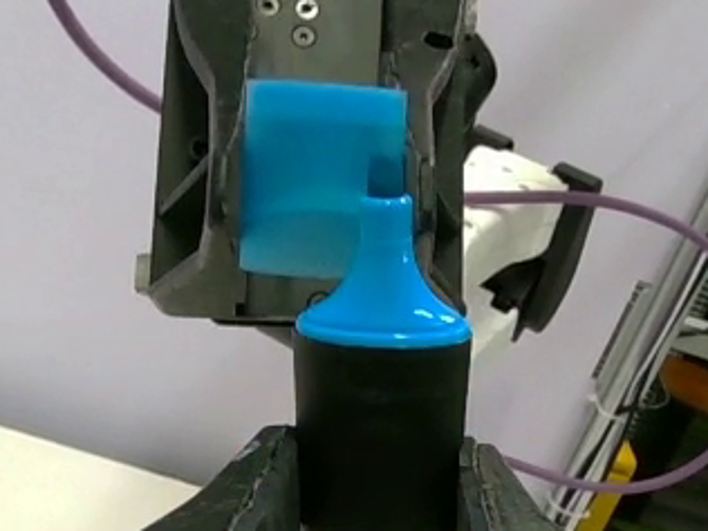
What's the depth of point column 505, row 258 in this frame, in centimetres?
Approximately 50.4 centimetres
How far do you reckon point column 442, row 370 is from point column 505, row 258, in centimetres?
Approximately 38.0 centimetres
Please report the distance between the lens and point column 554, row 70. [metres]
Approximately 0.714 metres
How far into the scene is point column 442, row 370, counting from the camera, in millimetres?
Approximately 132 millimetres
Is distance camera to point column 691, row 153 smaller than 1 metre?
Yes
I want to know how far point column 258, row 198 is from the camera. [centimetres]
Approximately 14.7 centimetres
